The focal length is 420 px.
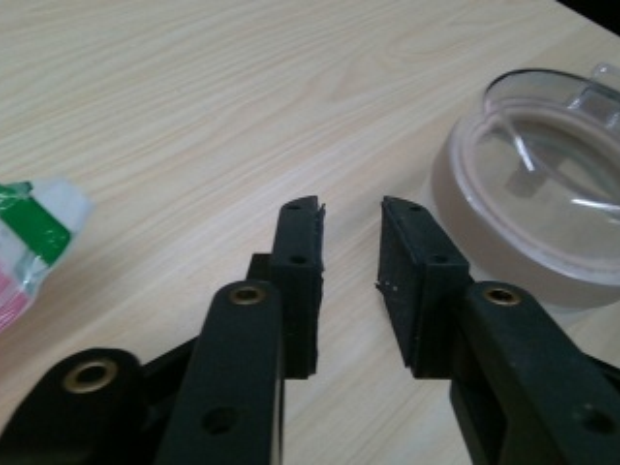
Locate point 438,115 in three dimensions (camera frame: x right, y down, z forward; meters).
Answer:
(0.090, -0.082, 0.292)

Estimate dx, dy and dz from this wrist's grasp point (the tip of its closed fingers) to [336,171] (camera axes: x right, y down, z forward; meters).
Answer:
(0.003, -0.038, 0.140)

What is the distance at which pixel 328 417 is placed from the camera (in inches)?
6.92

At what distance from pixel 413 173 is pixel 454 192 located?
127 mm

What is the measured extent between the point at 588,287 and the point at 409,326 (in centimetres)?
6.8

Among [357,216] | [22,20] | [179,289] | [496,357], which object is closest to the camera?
[496,357]

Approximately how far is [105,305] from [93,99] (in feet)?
0.46

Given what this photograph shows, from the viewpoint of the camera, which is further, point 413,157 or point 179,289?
point 413,157

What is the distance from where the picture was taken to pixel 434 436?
176mm

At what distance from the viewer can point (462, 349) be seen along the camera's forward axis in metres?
0.08

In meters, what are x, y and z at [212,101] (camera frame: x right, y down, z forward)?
(-0.063, -0.084, 0.271)

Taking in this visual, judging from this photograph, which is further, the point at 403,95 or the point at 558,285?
the point at 403,95

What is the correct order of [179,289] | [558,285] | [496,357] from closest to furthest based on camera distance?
[496,357] → [558,285] → [179,289]

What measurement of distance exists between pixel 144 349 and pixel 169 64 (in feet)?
0.64

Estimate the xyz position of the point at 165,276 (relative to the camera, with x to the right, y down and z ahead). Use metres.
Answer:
(-0.068, 0.021, 0.201)

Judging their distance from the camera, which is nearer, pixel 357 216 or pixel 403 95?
pixel 357 216

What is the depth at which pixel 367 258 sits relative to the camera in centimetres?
22.0

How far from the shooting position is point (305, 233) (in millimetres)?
90

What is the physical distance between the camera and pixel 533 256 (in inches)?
4.86

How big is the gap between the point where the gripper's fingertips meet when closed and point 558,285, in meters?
0.06

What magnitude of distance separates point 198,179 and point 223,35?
0.457ft

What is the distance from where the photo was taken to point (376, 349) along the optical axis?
0.636ft

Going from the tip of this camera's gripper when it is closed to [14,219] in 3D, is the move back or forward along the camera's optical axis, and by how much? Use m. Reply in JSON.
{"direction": "forward", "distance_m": 0.025}

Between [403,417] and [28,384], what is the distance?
0.15 meters

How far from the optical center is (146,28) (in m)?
0.31

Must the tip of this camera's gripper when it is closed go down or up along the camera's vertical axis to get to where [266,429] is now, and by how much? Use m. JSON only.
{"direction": "down", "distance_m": 0.020}

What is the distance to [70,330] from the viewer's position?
183 millimetres
